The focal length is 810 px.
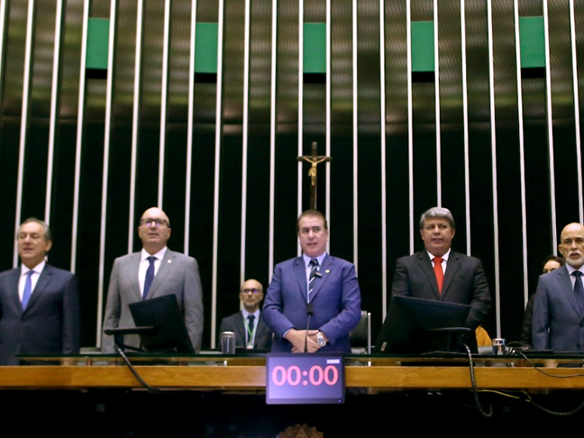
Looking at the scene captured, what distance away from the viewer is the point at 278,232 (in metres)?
6.38

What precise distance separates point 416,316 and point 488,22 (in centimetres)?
465

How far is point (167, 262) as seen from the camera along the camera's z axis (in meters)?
3.88

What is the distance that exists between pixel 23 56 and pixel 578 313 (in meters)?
4.83

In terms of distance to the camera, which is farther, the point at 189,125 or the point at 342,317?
the point at 189,125

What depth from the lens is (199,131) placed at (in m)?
6.51

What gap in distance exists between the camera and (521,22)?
658 centimetres

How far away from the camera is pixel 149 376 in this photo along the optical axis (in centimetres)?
240

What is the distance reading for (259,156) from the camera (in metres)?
6.51

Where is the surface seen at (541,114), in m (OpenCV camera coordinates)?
(1.99, -0.83, 6.43)

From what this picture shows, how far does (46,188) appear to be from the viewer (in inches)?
248

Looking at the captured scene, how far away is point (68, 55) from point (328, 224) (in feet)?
8.21

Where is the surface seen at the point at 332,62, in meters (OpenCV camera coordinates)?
(0.33, -1.28, 6.65)

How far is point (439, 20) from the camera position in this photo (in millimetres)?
6664

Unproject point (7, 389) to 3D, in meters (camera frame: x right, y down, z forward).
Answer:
(-0.90, 0.54, 2.60)

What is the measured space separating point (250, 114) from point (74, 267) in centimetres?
183

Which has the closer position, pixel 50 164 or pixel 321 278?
pixel 321 278

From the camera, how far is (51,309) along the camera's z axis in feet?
12.2

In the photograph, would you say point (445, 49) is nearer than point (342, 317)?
No

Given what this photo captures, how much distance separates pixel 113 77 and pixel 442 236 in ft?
12.6

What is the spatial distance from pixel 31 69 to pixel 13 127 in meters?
0.49
